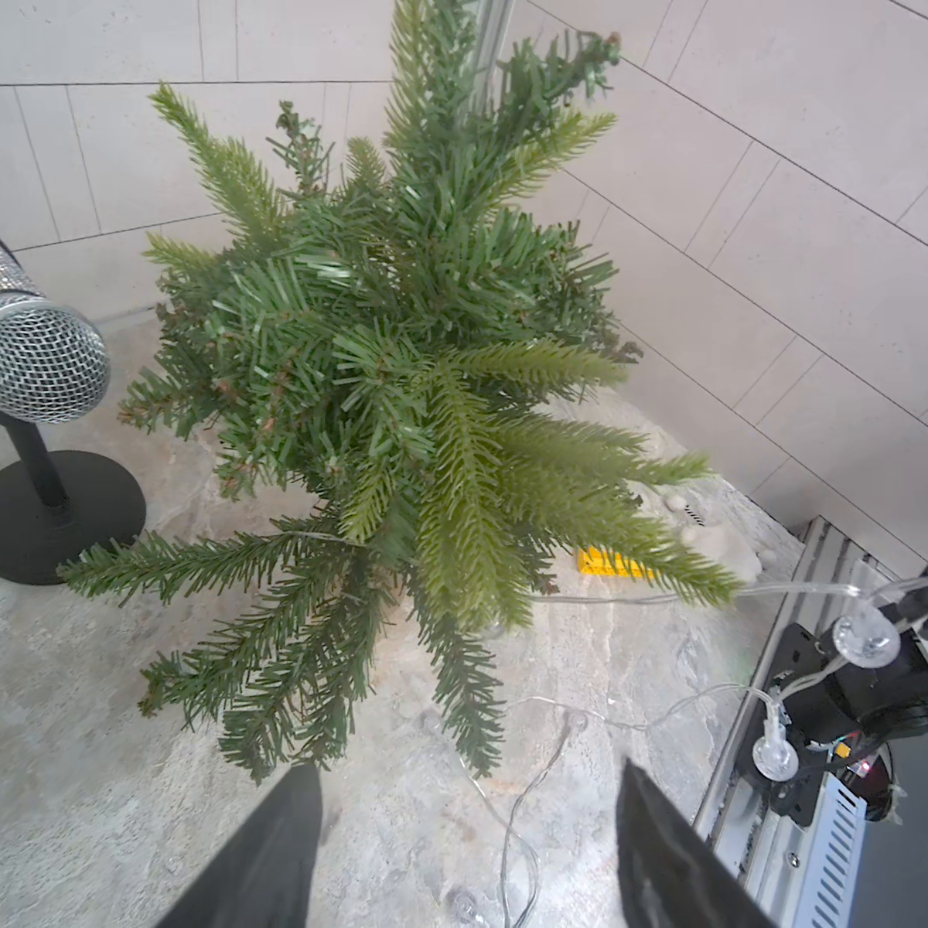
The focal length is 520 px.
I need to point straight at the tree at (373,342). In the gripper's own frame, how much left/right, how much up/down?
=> 1.5in to the left, then 1.7in up
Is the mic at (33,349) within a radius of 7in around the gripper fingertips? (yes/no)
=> no
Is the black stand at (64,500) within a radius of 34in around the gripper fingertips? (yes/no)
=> yes
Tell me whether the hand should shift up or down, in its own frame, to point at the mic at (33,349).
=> up
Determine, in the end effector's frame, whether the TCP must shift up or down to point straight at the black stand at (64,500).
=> down
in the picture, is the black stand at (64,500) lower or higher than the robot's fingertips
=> higher
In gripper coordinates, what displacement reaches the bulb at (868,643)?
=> 12.2in to the right, then 7.7in down, then 9.6in forward
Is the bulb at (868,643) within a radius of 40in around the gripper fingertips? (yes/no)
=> yes
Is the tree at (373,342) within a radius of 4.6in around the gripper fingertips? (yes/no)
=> no
